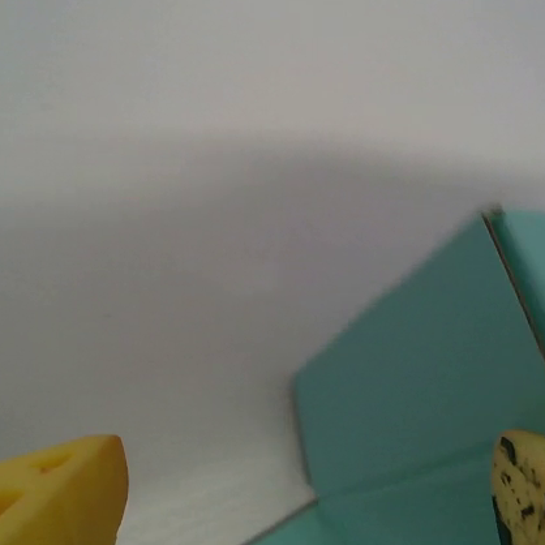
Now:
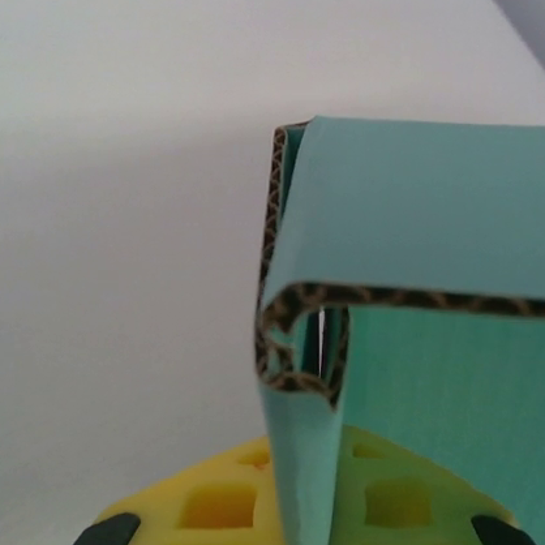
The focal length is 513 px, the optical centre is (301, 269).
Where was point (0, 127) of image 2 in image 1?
[308, 119]
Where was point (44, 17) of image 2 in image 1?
[348, 19]
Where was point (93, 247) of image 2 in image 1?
[366, 247]
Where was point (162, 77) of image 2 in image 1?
[434, 92]
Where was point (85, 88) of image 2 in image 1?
[373, 92]
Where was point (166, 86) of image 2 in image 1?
[436, 101]
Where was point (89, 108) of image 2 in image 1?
[374, 113]
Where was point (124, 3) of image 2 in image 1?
[410, 13]
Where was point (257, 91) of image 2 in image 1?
[511, 119]
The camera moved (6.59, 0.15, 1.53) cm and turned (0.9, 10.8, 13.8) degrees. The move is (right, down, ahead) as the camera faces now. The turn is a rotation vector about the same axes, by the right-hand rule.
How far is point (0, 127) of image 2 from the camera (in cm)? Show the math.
In image 1: (308, 119)
Lens distortion: small
Corrected for the turn = (308, 119) rotated by (-0.9, -10.8, -13.8) degrees = (175, 139)
Parallax in x = 175 - 0 = 175 px
Pixels from centre = 175 - 301 = -126 px
Depth = (focal length × move right - pixels from centre × move ahead) / parallax = (513 × 6.59 - (-126) × 1.53) / 175 = (3380.67 - (-192.78)) / 175 = 3573.45 / 175 = 20.4 cm
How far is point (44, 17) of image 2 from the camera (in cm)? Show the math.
In image 1: (348, 19)
Lens distortion: small
Corrected for the turn = (348, 19) rotated by (-0.9, -10.8, -13.8) degrees = (192, 34)
Parallax in x = 192 - 44 = 148 px
Pixels from centre = 192 - 301 = -109 px
Depth = (focal length × move right - pixels from centre × move ahead) / parallax = (513 × 6.59 - (-109) × 1.53) / 148 = (3380.67 - (-166.77)) / 148 = 3547.44 / 148 = 24.0 cm
